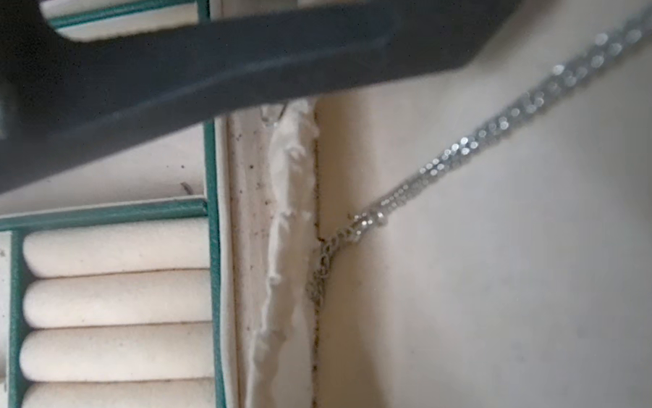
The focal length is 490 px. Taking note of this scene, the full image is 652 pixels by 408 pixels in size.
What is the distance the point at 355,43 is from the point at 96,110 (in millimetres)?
35

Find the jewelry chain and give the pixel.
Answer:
(530, 111)

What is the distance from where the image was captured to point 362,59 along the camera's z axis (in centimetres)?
6.7

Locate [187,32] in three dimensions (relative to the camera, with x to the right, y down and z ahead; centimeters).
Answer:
(-1.9, -2.2, 6.5)

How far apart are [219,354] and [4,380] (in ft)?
0.258

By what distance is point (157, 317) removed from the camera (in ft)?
0.431

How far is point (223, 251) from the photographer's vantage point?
0.123 metres

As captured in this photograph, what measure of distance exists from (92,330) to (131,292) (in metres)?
0.016

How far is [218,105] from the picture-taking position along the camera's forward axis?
66 millimetres

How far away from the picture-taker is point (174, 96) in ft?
0.204

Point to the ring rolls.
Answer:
(116, 355)

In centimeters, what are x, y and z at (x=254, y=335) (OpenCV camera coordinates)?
(-1.9, 3.1, 11.9)

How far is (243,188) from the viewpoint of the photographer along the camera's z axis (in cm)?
13.0

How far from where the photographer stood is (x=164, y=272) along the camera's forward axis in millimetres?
133

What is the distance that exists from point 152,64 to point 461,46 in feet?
0.135

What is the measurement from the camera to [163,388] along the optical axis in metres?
0.129
